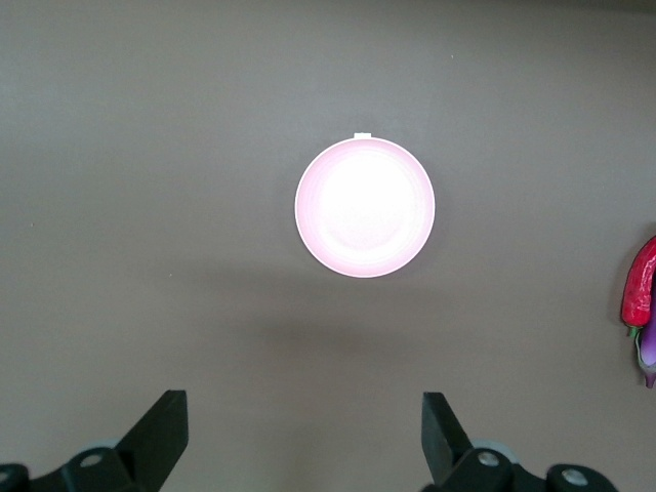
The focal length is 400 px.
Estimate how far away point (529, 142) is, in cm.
56.2
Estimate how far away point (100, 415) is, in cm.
64.4
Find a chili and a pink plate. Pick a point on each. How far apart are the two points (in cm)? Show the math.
Chili: at (640, 285), depth ≈ 57.3 cm
Pink plate: at (365, 208), depth ≈ 57.9 cm
Offset in the image plane ≈ 41.5 cm
Depth offset = 57.9 - 57.3 = 0.6 cm
Distance = √(offset in the image plane² + depth offset²) = √(41.5² + 0.6²) = 41.5 cm
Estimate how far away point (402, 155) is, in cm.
56.0
